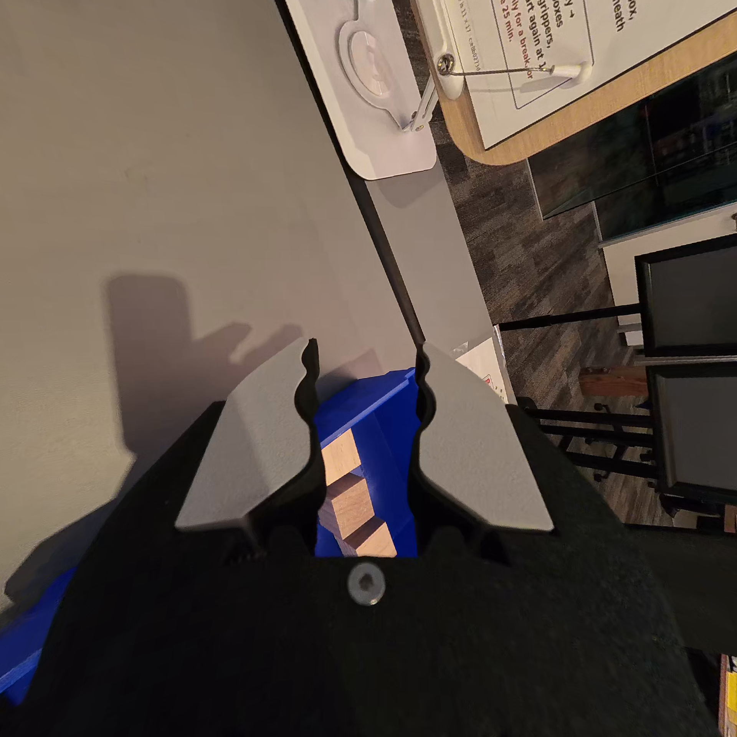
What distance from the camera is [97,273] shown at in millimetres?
207

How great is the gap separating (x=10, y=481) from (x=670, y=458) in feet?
2.852

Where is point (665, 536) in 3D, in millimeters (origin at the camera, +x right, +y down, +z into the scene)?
(676, 383, 704)

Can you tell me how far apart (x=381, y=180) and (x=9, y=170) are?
1.015 ft

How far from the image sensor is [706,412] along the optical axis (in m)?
0.526

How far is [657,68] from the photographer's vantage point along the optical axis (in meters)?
0.193

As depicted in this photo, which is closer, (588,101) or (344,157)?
(588,101)

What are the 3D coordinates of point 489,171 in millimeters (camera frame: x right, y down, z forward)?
(743, -1206, 1892)

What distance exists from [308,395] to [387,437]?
10.08 inches

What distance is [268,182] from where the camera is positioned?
281 millimetres

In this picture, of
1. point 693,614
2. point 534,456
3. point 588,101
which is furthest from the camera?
point 693,614

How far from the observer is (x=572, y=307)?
264.4 centimetres

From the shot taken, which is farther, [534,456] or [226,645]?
[534,456]

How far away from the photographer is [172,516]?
0.061 m

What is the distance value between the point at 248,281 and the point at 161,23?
0.194 m

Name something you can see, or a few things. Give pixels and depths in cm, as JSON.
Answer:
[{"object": "grey table", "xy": [159, 159], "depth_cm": 23.0}, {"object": "paper sheet", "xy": [538, 60], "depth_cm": 21.0}]

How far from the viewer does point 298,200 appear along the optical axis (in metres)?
0.299

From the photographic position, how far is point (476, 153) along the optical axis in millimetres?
250
